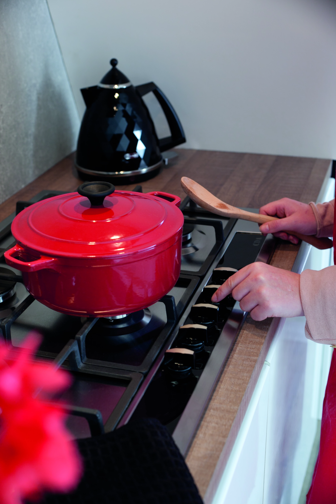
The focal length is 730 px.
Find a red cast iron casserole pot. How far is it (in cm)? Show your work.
Pixel: (99, 250)
Endpoints: (6, 257), (181, 242)
Size in the image = sqrt((181 - 6)^2 + (257 - 242)^2) = 176 px
Physical size: about 24.4 cm
Distance = focal length * physical size / size in the image = 730 * 24.4 / 176 = 101.2 cm
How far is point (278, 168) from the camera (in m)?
1.618
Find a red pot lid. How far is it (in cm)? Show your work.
Pixel: (99, 223)
Endpoints: (11, 229), (182, 217)
Size in the image = sqrt((182 - 11)^2 + (229 - 217)^2) = 171 px
Physical size: about 24.0 cm
Distance = focal length * physical size / size in the image = 730 * 24.0 / 171 = 102.5 cm
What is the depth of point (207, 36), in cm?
159.3
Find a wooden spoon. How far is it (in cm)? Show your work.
Pixel: (240, 213)
Endpoints: (181, 184), (330, 248)
Size in the image = sqrt((330 - 181)^2 + (248 - 184)^2) = 162 px
Physical size: about 28.0 cm
Distance = focal length * physical size / size in the image = 730 * 28.0 / 162 = 126.2 cm
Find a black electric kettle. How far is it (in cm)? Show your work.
Pixel: (123, 131)
Endpoints: (117, 60), (118, 183)
Size in the image = sqrt((118 - 117)^2 + (183 - 60)^2) = 123 px
Physical size: about 25.6 cm
Distance = focal length * physical size / size in the image = 730 * 25.6 / 123 = 151.9 cm
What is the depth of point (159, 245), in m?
0.995
